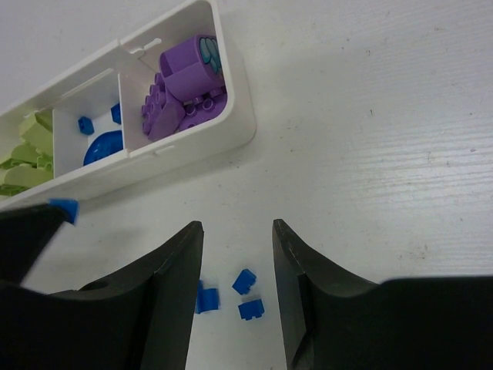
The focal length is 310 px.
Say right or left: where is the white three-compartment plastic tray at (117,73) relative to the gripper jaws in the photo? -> left
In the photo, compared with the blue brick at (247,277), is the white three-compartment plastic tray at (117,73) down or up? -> up
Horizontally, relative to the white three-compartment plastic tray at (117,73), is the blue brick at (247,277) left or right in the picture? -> right
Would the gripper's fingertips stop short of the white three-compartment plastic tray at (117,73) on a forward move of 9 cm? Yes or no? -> yes
